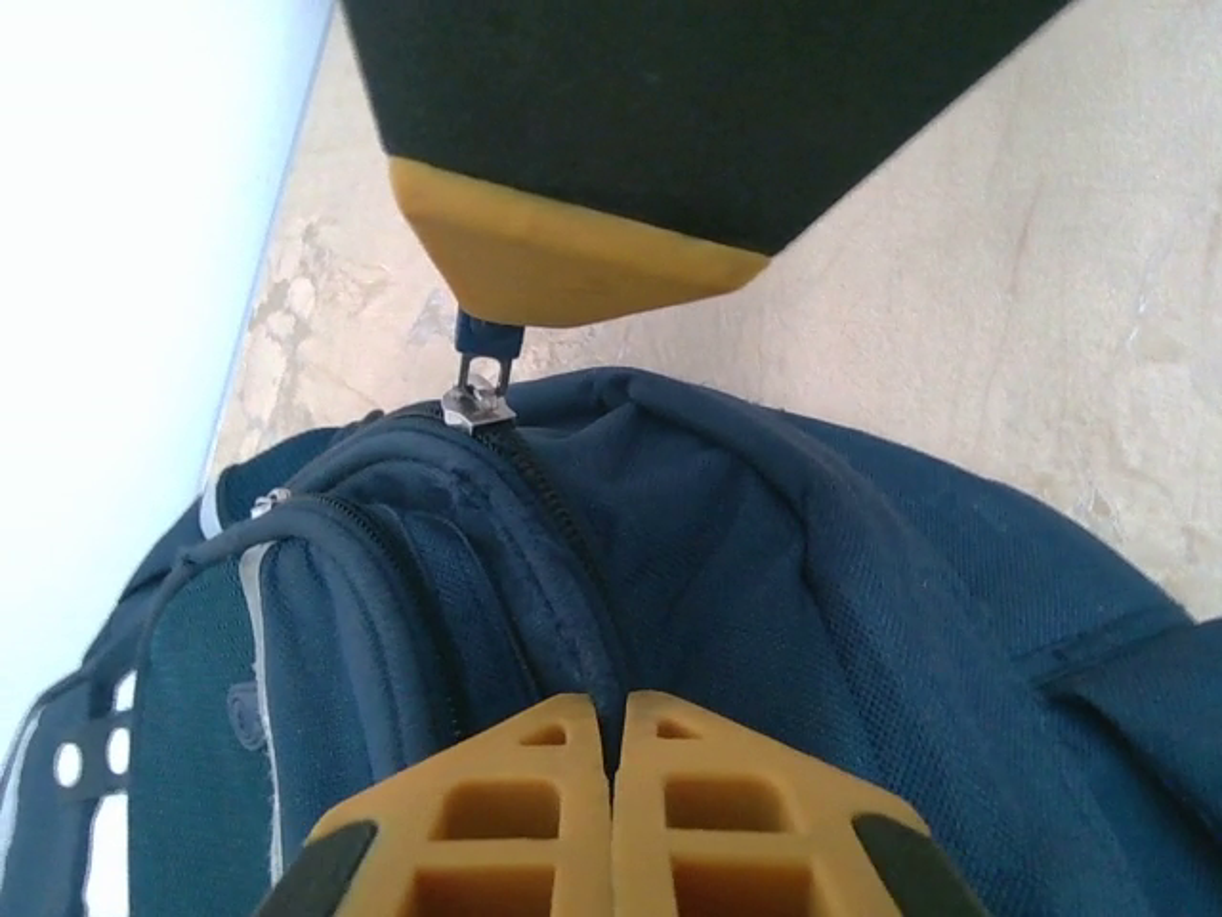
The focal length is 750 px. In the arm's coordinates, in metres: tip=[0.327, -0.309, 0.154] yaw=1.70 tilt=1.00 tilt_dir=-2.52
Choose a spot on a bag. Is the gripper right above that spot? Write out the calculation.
Bag: at (867, 602)
Where the gripper would land: (916, 740)
Offset right in the image ≈ 0.020 m (measured parallel to the ground, though from here the point appears left of the landing spot)
Offset up in the image ≈ 0.021 m
Image right, in the arm's axes = (cos(yaw), sin(yaw)) = (cos(1.70), sin(1.70)) = (-0.129, 0.992)
Image up, in the arm's axes = (-sin(yaw), cos(yaw)) = (-0.992, -0.129)
Move = offset right × image right + offset up × image up = 0.020 × (-0.129, 0.992) + 0.021 × (-0.992, -0.129) = (-0.023, 0.017) m
New position = tip + move = (0.327, -0.309) + (-0.023, 0.017) = (0.304, -0.292) m
Length of the move = √((-0.023)² + 0.017²) = 0.029 m
Lined up (within 0.02 m)? 0.029 ≥ 0.02, so no
